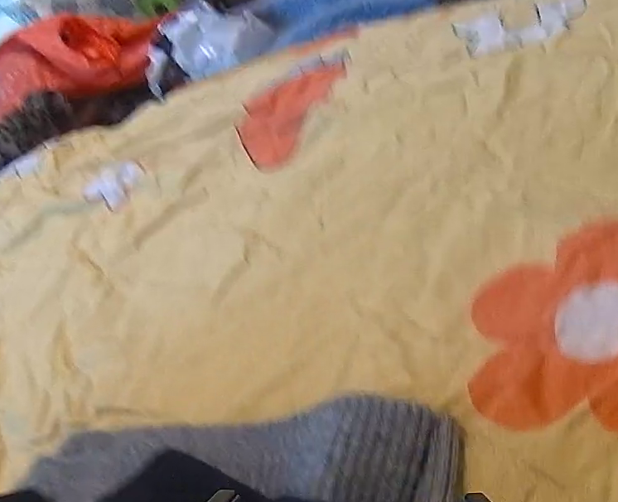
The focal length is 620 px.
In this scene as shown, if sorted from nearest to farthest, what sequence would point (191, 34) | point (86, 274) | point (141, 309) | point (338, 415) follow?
point (338, 415) → point (141, 309) → point (86, 274) → point (191, 34)

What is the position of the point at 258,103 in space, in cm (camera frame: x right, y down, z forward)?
(-4.2, -12.4, 50.6)

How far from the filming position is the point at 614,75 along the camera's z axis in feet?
0.99

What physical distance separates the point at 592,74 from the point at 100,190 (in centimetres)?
39.6

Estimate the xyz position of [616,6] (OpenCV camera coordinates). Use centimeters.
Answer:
(21.0, -18.2, 37.5)

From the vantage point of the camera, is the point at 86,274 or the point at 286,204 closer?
the point at 286,204

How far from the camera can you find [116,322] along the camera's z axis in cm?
35.2

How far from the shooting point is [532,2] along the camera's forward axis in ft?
1.46

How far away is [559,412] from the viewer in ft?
0.56

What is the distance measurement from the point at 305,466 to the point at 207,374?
124 millimetres

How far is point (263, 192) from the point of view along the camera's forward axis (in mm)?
384

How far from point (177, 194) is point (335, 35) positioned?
259mm

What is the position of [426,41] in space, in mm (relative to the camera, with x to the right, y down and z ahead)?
(89, -169, 465)

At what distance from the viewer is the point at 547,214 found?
0.25 metres

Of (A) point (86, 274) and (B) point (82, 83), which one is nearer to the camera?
(A) point (86, 274)

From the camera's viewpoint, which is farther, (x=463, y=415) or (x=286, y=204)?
(x=286, y=204)

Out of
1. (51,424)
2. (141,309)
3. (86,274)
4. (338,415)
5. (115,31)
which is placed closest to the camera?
(338,415)

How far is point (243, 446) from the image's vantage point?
0.18 m

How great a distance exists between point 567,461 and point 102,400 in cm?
22.8

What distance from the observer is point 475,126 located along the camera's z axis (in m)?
0.33

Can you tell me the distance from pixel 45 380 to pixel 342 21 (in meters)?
0.54

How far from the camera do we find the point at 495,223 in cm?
25.8

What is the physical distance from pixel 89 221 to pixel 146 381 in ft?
0.78
